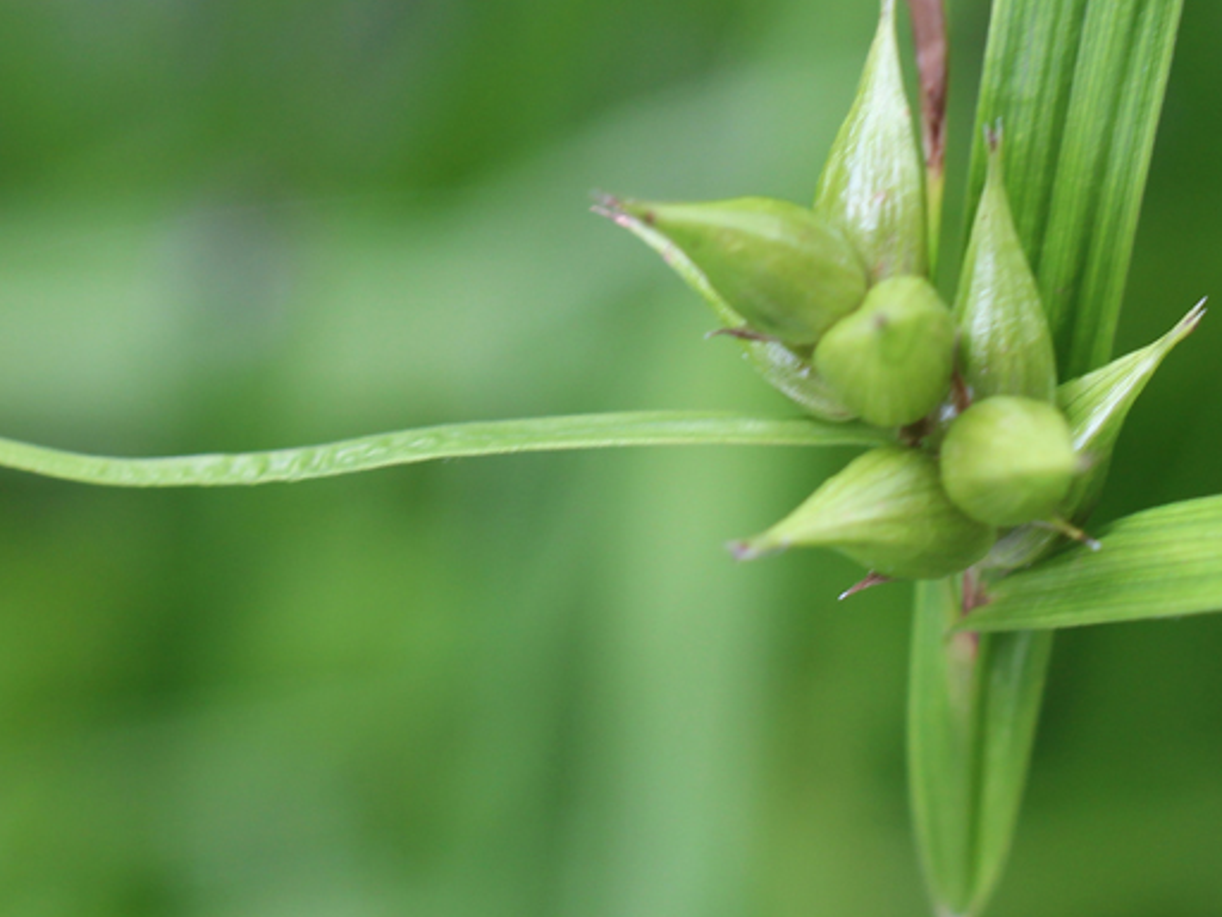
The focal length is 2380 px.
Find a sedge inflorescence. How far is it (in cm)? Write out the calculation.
Pixel: (905, 349)
Endpoints: (810, 206), (1039, 555)
Apparent size = sqrt((1039 - 810)^2 + (555 - 206)^2) = 417 px
Real size: about 1.6 cm
Distance from the camera = focal length * real size / apparent size = 2380 * 1.6 / 417 = 9.1 cm
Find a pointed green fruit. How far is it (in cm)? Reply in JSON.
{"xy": [879, 161], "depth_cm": 9.4}
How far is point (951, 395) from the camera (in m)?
0.09
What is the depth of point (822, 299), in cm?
9.1
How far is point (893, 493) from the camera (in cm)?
8.9
